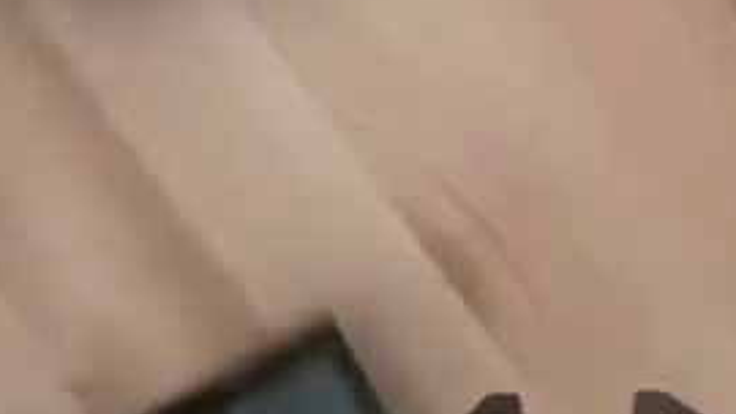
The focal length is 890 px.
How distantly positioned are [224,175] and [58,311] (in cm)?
5.4

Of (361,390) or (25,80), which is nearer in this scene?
(361,390)

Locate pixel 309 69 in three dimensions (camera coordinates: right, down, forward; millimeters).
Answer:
(-13, -32, 218)

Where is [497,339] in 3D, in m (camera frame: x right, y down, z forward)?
(0.031, 0.032, 0.210)

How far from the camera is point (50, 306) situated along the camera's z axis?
0.759ft

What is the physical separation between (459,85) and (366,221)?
0.04 metres

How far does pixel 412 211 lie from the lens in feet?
0.70

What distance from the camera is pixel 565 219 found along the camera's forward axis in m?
0.21

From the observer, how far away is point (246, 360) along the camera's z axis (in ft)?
0.73

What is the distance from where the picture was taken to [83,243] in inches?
9.04

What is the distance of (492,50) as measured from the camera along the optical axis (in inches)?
8.26

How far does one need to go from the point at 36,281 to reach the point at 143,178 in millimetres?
38

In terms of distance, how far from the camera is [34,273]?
0.23 meters

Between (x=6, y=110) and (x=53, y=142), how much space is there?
14 millimetres

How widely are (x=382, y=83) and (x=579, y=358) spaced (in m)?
0.08

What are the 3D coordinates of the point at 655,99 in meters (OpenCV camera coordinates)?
(0.067, -0.025, 0.203)

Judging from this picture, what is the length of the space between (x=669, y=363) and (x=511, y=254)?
4.6 centimetres

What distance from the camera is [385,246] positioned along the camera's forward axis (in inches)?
8.47

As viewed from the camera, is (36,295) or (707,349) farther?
(36,295)

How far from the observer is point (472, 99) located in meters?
0.21
